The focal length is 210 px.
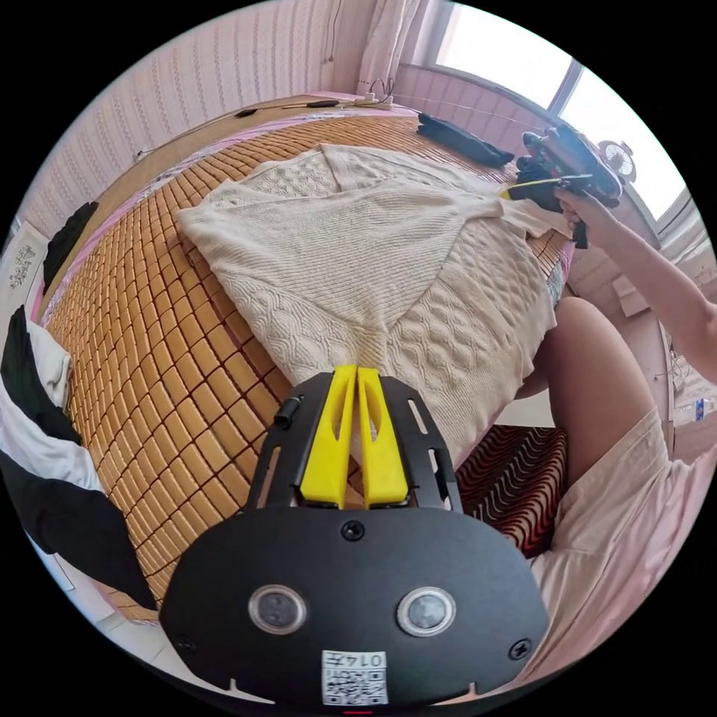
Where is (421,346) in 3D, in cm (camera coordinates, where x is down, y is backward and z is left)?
(-1.8, -19.4, -5.7)

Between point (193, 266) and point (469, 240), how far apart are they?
15.19 inches

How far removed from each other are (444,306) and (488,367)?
79 mm

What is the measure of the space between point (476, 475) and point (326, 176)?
59.1 cm

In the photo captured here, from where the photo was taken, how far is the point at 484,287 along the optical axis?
22.6 cm

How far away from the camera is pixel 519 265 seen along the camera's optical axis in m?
0.25

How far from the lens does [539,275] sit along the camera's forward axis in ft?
0.84

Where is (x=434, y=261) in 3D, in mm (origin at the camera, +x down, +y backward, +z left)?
(-124, -226, -87)

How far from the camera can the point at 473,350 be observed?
0.652ft

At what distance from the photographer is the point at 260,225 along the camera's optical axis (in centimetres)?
22.7

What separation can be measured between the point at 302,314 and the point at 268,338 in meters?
0.04

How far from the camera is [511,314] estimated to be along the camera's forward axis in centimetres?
22.0

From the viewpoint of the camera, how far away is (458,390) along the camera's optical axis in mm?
189

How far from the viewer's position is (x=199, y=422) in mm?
164

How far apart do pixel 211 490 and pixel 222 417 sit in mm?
73

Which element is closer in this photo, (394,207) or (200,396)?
(200,396)

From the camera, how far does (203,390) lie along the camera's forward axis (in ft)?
0.56

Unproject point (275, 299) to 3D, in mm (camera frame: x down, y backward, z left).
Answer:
(-64, -191, 83)

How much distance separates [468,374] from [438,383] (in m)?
0.04

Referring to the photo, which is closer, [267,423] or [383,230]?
[267,423]

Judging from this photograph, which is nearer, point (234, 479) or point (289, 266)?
point (234, 479)
